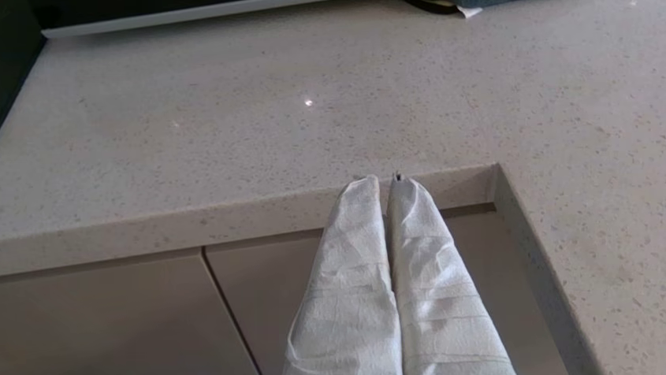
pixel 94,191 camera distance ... 37 centimeters.
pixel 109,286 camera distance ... 36 centimeters.
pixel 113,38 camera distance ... 53 centimeters.
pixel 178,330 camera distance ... 41 centimeters.
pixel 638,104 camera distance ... 38 centimeters.
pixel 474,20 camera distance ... 49 centimeters.
